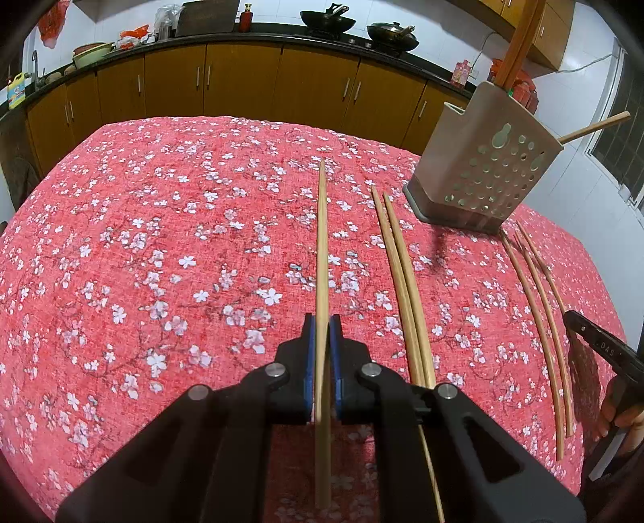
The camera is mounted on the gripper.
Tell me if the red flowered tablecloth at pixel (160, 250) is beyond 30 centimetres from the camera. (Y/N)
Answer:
N
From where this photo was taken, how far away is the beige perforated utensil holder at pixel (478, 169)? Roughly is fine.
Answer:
17 centimetres
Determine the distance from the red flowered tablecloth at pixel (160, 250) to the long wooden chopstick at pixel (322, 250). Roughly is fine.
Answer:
11 centimetres
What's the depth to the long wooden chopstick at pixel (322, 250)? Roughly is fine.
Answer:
16 centimetres
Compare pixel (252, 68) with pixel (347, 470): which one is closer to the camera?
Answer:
pixel (347, 470)
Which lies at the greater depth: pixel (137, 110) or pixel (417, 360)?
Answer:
pixel (137, 110)
